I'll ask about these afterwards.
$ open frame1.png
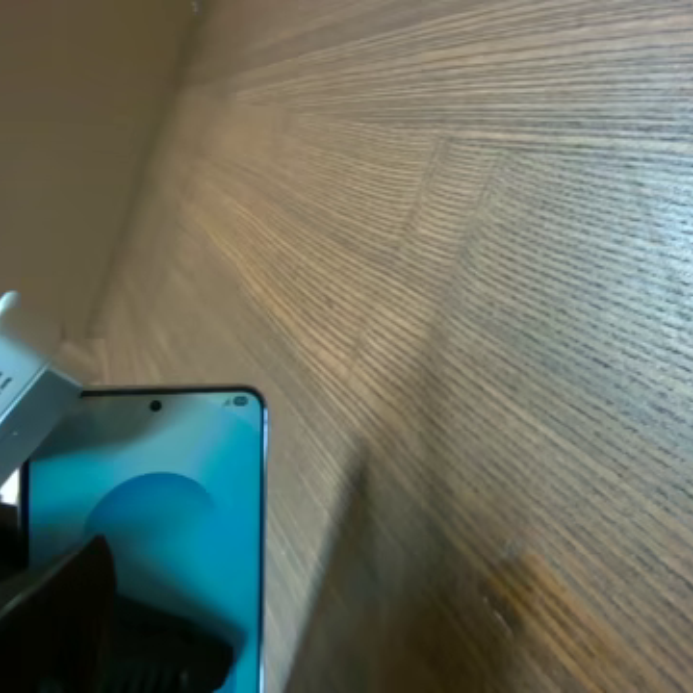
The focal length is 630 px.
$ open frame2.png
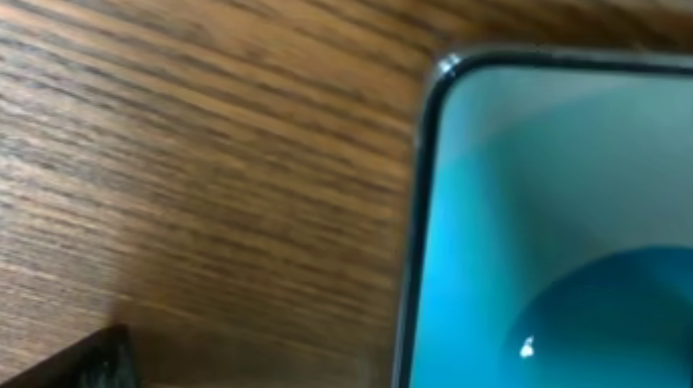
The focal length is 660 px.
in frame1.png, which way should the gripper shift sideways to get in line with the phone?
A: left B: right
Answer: A: left
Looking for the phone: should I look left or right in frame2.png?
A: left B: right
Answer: B: right
